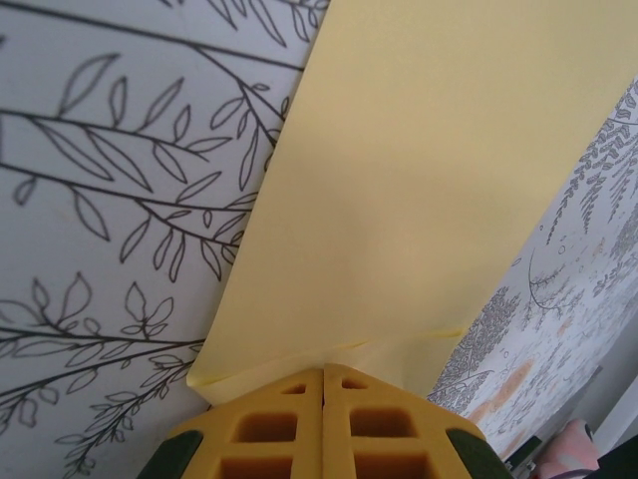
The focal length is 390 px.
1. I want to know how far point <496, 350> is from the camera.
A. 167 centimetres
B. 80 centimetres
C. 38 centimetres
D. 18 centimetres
D.
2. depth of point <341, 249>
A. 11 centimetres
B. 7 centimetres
B.
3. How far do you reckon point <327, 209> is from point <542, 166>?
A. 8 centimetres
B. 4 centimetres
A.
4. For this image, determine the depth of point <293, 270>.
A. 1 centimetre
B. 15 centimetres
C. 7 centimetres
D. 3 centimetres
C.
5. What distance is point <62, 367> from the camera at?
5 centimetres
